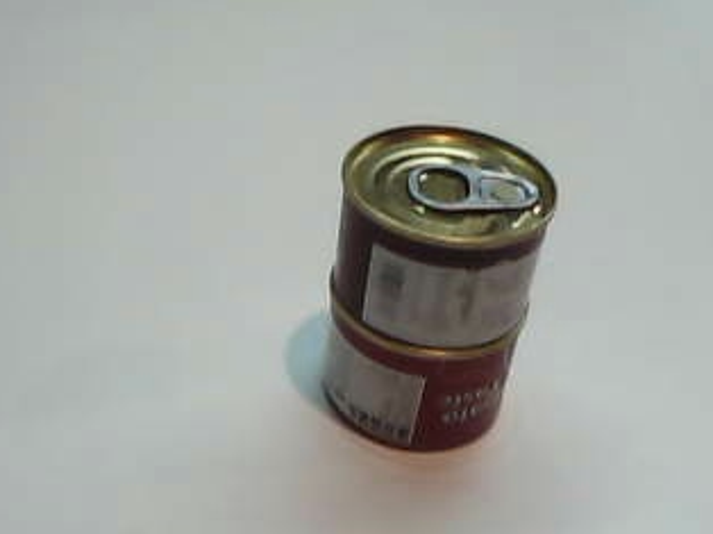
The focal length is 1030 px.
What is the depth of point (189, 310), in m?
0.323
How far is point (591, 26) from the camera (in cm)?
52.3
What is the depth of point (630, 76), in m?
0.480
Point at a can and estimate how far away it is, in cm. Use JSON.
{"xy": [448, 207], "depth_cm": 24.9}
